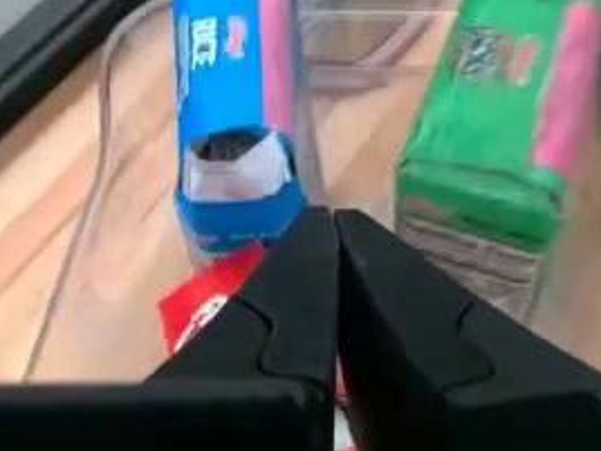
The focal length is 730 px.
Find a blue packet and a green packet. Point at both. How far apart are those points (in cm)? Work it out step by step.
Blue packet: pixel (229, 102), depth ≈ 17.6 cm
Green packet: pixel (498, 126), depth ≈ 16.8 cm
Offset across the image ≈ 6.3 cm
Depth offset = 17.6 - 16.8 = 0.8 cm
Straight-line distance = √(offset across the image² + depth offset²) = √(6.3² + 0.8²) = 6.4 cm
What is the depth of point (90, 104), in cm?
36.6
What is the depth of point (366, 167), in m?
0.319
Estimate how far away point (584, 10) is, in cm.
18.5
